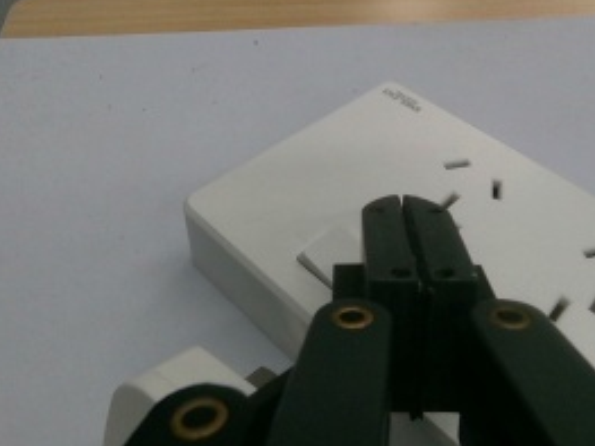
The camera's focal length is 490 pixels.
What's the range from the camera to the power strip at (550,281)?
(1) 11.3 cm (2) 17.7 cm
1
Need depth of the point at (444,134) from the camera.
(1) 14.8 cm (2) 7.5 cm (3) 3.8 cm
1
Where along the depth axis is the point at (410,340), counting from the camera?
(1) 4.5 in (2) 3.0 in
2
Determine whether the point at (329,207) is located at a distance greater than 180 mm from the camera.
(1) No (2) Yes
1
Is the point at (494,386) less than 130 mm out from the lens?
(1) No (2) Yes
2
